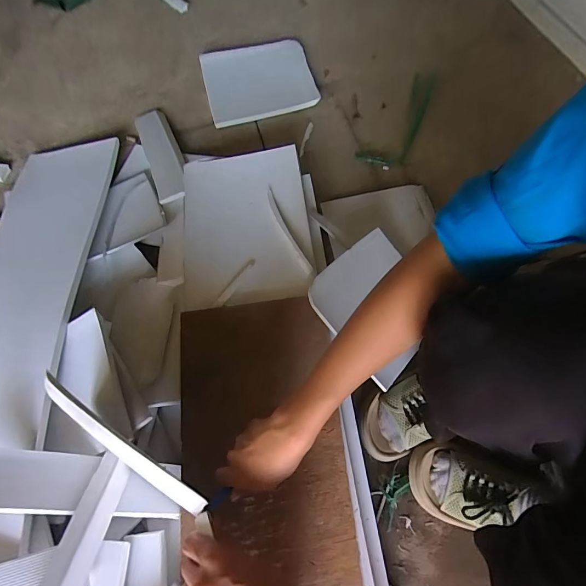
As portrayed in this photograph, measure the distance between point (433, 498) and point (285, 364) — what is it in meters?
0.282

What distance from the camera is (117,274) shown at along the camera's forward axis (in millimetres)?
664

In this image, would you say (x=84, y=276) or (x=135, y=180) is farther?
(x=135, y=180)

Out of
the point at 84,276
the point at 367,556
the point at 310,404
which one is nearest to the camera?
the point at 310,404

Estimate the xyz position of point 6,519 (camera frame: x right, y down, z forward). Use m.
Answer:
(-0.359, 0.285, 0.446)

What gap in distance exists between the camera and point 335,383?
0.319 m

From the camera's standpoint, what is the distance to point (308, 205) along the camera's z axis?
0.663 m

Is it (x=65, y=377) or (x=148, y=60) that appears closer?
(x=65, y=377)

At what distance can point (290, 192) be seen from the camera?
0.654 metres

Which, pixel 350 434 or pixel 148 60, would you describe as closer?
pixel 350 434

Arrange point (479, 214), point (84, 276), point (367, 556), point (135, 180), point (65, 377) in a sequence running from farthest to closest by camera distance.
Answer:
point (135, 180) → point (84, 276) → point (65, 377) → point (367, 556) → point (479, 214)

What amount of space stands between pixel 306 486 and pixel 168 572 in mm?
206

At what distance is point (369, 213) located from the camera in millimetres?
725

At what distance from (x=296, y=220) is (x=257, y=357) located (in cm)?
25.6

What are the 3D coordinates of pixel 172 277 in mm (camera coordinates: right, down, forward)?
(-203, -26, 619)

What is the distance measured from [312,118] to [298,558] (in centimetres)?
84.3

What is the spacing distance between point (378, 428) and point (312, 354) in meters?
0.151

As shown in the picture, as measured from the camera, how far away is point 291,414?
0.329 m

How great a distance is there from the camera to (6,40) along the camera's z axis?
95.5 centimetres

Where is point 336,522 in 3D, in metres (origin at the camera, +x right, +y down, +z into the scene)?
(0.056, 0.296, 0.447)

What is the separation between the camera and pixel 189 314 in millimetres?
560

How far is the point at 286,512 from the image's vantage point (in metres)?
0.459

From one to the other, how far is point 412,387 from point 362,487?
159 mm
